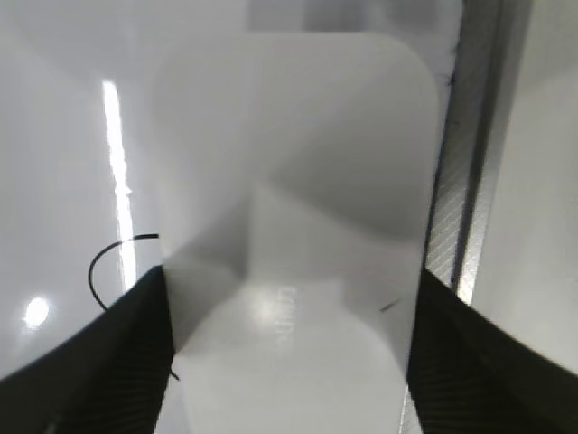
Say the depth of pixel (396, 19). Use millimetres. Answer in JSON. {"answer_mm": 131}
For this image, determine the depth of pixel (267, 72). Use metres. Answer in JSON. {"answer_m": 0.093}
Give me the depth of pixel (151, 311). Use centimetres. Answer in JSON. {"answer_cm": 9.5}
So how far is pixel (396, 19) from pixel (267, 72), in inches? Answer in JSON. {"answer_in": 2.3}
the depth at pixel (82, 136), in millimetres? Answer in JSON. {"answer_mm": 167}
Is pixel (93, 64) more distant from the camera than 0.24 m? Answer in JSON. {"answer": false}
